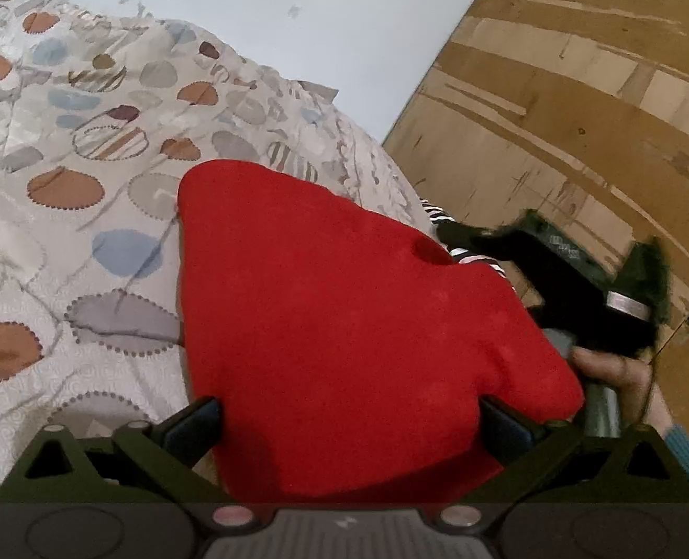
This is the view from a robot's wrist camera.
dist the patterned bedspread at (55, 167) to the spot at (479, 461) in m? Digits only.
0.339
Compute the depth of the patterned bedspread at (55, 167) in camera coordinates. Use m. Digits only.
0.236
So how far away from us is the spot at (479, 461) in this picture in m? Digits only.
0.125
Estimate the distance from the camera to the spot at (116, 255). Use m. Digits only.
0.209
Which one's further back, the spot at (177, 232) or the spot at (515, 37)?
spot at (515, 37)
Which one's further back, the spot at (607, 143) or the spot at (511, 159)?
spot at (511, 159)
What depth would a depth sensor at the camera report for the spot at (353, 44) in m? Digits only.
1.300
